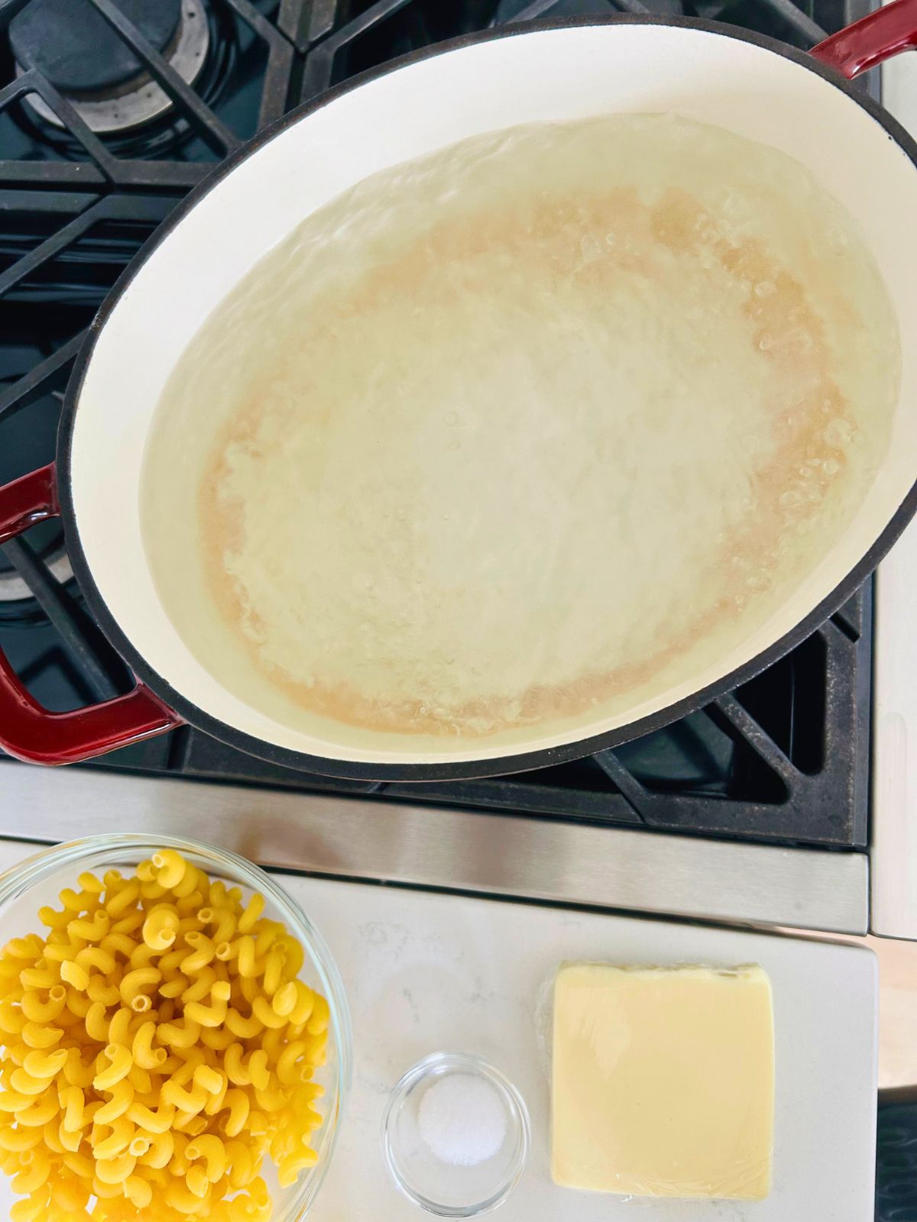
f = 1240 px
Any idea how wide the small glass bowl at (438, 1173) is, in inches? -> 2.3 inches
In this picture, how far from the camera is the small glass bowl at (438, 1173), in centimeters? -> 50.4 centimeters
